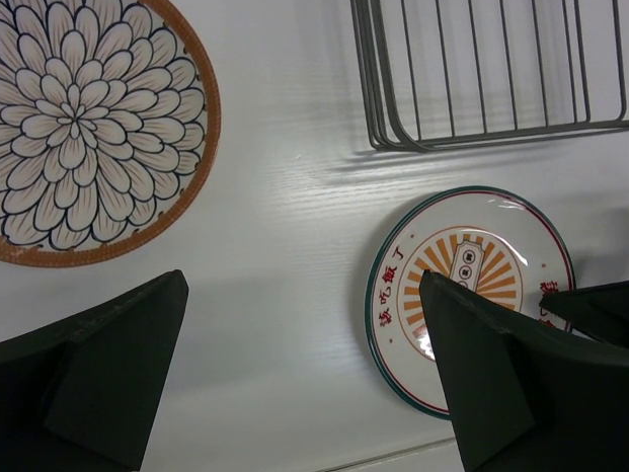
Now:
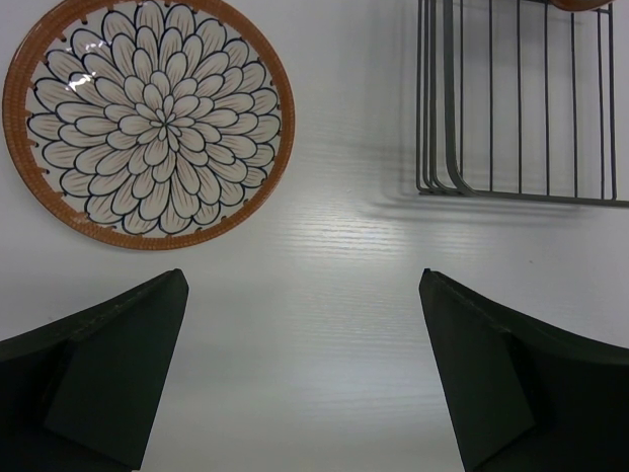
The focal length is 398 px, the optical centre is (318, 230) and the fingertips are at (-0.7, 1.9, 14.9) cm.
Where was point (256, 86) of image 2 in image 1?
[170, 57]
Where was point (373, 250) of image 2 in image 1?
[335, 217]
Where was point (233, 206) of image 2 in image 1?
[169, 198]
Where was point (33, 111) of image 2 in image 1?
out of view
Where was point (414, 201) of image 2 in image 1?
[371, 158]
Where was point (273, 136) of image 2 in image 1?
[200, 112]
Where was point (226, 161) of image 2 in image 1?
[153, 149]
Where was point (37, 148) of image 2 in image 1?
out of view
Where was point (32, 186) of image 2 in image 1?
out of view
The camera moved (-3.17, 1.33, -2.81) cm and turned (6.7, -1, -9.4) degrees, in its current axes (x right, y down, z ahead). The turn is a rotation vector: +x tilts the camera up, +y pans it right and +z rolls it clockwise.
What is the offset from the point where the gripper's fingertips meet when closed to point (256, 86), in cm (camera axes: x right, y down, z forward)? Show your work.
In image 1: (170, 57)
Lens distortion: small
Corrected for the turn = (170, 57) rotated by (-6.7, 1, 9.4) degrees = (209, 91)
Parallax in x = 209 − 256 = -47 px
Pixels from centre = 209 − 318 = -109 px
Depth = (focal length × move right − pixels from centre × move ahead) / parallax = (398 × (-3.17) − (-109) × (-2.81)) / (-47) = (-1261.66 − 306.29) / (-47) = -1567.95 / (-47) = 33.4 cm
Right of the camera = (x − centre x) × depth / focal length = (256 − 318) × 33.4 / 398 = -5.2 cm
Down from the camera = (y − centre y) × depth / focal length = (86 − 230) × 33.4 / 398 = -12.1 cm
From the fingertips = (right, down, depth) − fingertips = (-5.2, -12.1, 33.4) − (-0.7, 1.9, 14.9) = (-4.5, -14.0, 18.5) cm
Would the fingertips close on that exact spot? no
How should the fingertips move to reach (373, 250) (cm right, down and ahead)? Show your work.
In image 1: (335, 217)
Lens distortion: small
Corrected for the turn = (335, 217) rotated by (-6.7, 1, 9.4) degrees = (340, 267)
Parallax in x = 340 − 373 = -33 px
Pixels from centre = 340 − 318 = 22 px
Depth = (focal length × move right − pixels from centre × move ahead) / parallax = (398 × (-3.17) − 22 × (-2.81)) / (-33) = (-1261.66 − (-61.82)) / (-33) = -1199.84 / (-33) = 36.4 cm
Right of the camera = (x − centre x) × depth / focal length = (373 − 318) × 36.4 / 398 = 5.0 cm
Down from the camera = (y − centre y) × depth / focal length = (250 − 230) × 36.4 / 398 = 1.8 cm
From the fingertips = (right, down, depth) − fingertips = (5.0, 1.8, 36.4) − (-0.7, 1.9, 14.9) = (5.7, -0.1, 21.5) cm
Would the fingertips close on that exact spot? no
